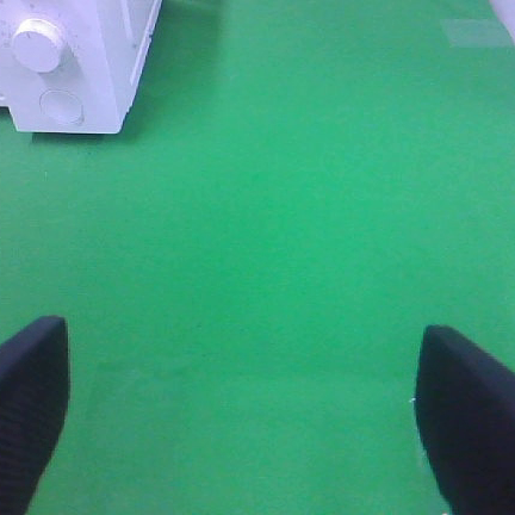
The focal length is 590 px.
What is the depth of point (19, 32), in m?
0.433
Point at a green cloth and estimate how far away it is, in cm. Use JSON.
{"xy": [335, 175], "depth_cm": 50.5}
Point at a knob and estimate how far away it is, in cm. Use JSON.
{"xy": [38, 44], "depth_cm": 43.9}
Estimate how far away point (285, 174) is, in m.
0.506
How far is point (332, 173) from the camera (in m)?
0.507
